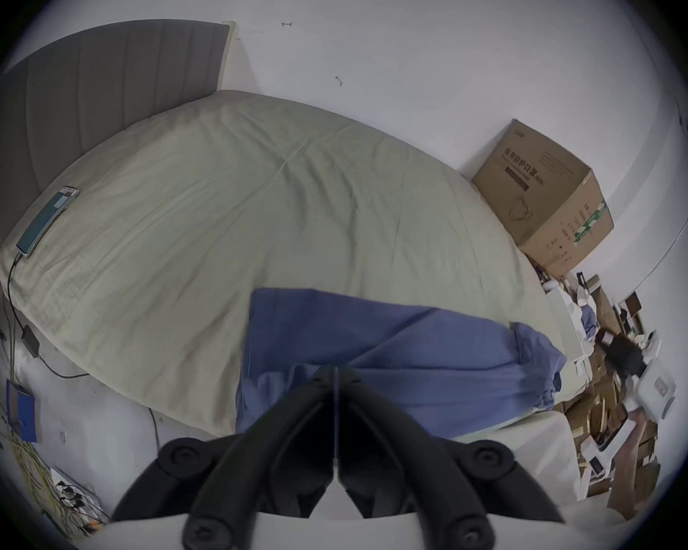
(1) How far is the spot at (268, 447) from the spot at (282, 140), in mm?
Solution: 597 mm.
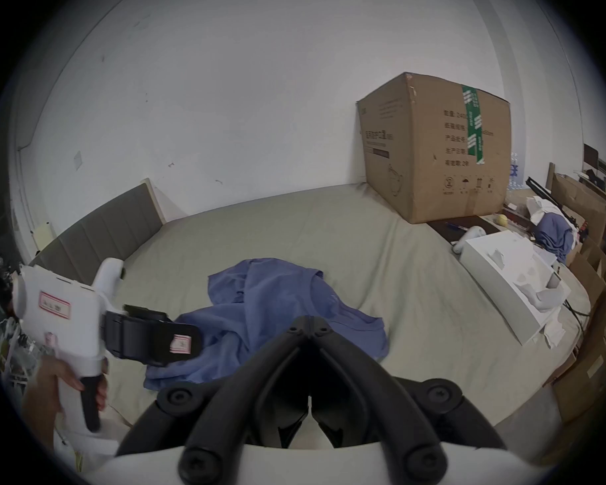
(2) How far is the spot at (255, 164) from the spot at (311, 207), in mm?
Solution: 511 mm.
